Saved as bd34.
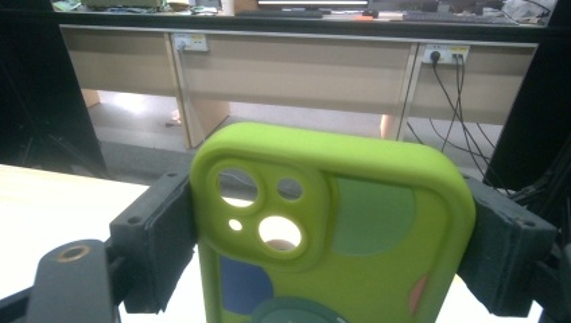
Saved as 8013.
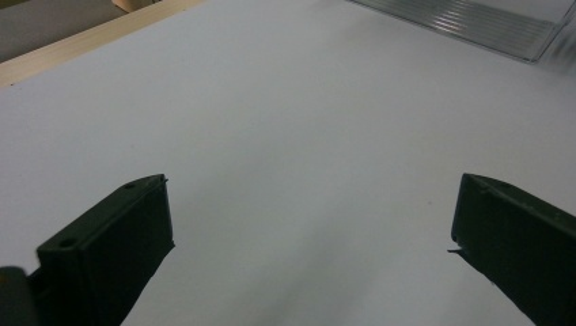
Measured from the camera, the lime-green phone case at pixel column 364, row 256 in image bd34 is 0.083 m away.
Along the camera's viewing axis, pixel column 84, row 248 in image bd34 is 0.065 m out.
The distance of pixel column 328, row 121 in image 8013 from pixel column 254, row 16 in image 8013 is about 0.196 m.
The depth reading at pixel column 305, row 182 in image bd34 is 0.078 m.
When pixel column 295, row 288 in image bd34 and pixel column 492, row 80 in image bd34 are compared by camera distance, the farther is pixel column 492, row 80 in image bd34.
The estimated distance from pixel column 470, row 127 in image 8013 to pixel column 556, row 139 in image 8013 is 0.063 m.
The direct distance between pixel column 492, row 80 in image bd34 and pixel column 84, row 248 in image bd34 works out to 1.585 m.
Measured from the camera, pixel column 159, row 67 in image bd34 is 1.565 m away.
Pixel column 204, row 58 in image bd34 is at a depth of 1.495 m.
